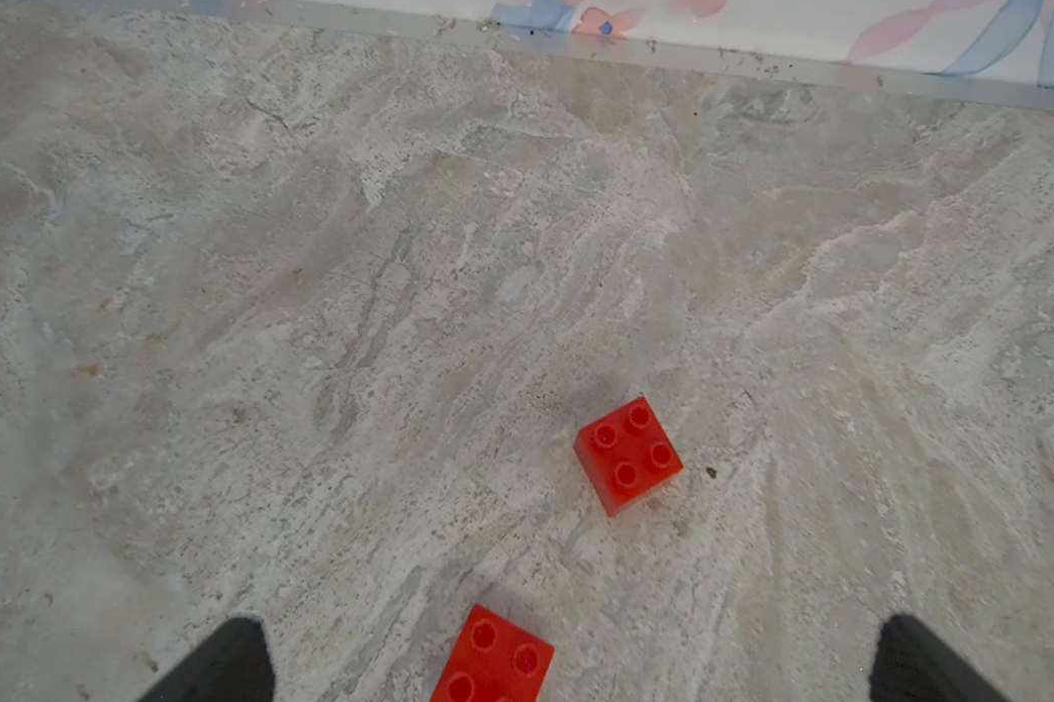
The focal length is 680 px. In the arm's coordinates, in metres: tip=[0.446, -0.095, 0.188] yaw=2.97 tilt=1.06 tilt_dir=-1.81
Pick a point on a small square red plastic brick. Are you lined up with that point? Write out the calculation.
Small square red plastic brick: at (497, 664)
Going straight down, the gripper lands at: (517, 694)
Gap right in the image ≈ -0.006 m
Gap up in the image ≈ 0.008 m
Image right, in the arm's axes = (cos(yaw), sin(yaw)) = (cos(2.97), sin(2.97)) = (-0.985, 0.171)
Image up, in the arm's axes = (-sin(yaw), cos(yaw)) = (-0.171, -0.985)
Move = gap right × image right + gap up × image up = -0.006 × (-0.985, 0.171) + 0.008 × (-0.171, -0.985) = (0.005, -0.009) m
Goal = tip + move = (0.446, -0.095) + (0.005, -0.009) = (0.451, -0.104) m
Distance to move = √(0.005² + (-0.009)²) = 0.010 m
Lined up (within 0.02 m)? 0.010 < 0.02, so yes
